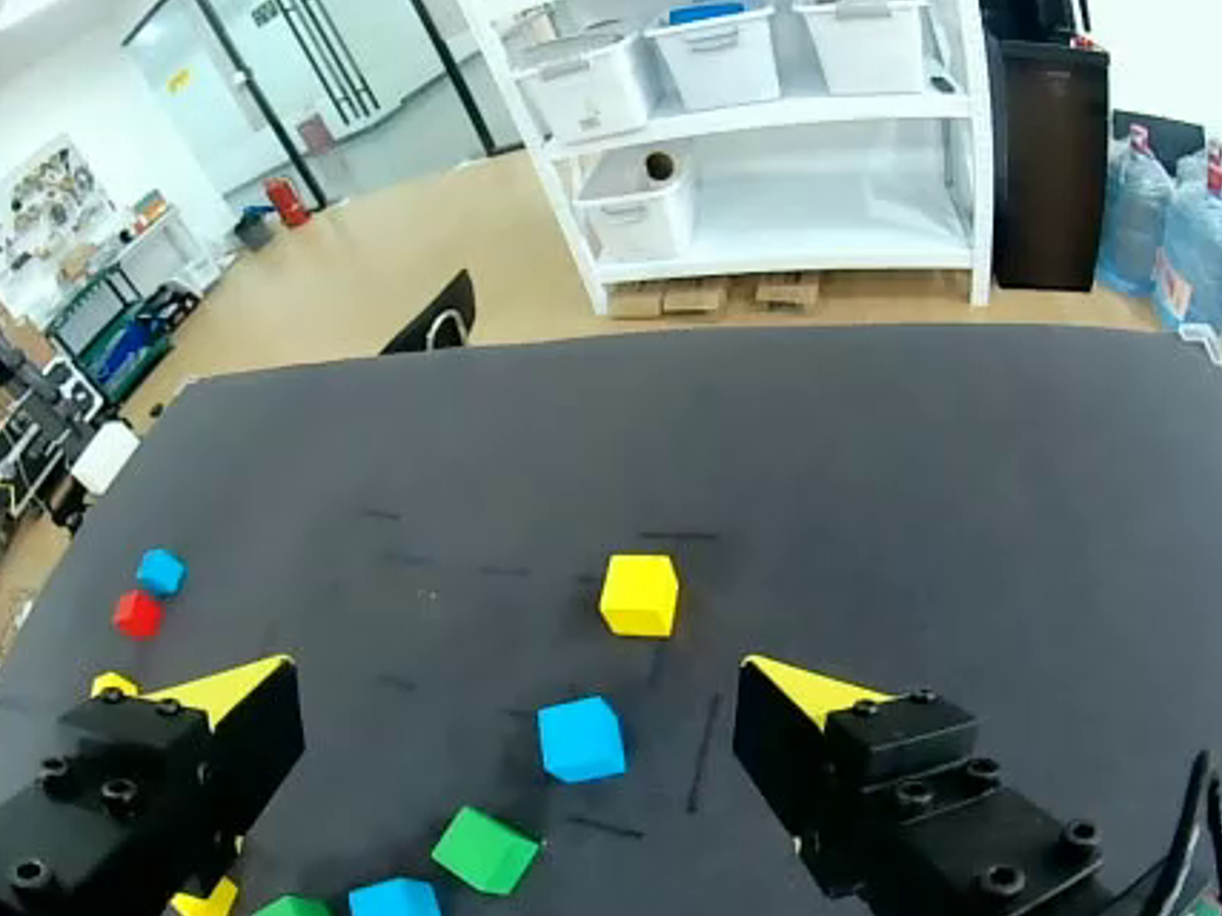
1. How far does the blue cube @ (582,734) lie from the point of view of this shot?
240 mm.
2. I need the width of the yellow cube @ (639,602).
36 mm.
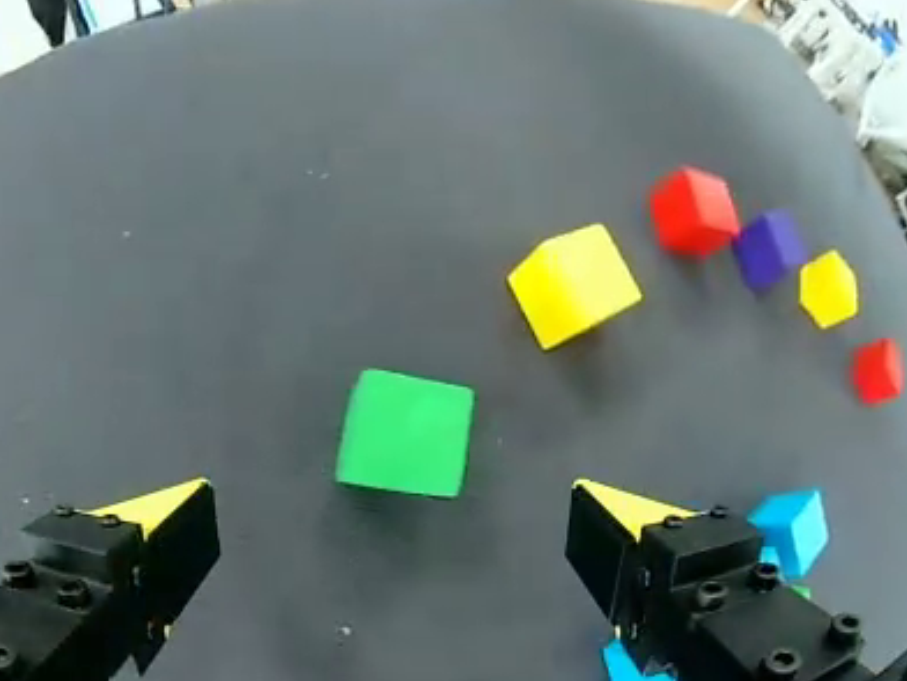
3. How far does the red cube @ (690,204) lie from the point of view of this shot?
187 mm.
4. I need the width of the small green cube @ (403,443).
32 mm.
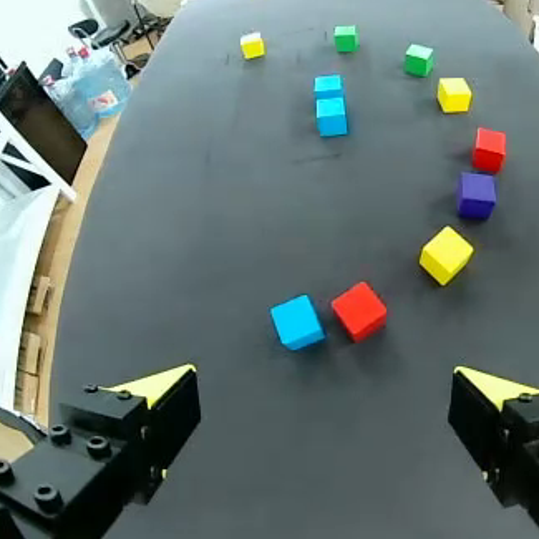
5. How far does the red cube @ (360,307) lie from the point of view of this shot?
252 mm.
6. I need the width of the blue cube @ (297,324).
31 mm.
